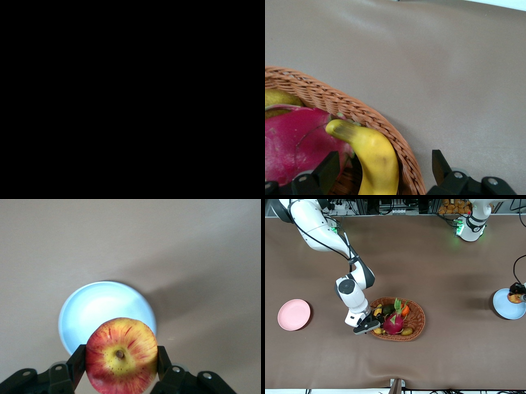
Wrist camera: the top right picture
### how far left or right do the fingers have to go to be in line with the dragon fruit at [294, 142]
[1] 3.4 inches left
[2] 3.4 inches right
1

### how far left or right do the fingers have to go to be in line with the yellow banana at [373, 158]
0.5 inches left.

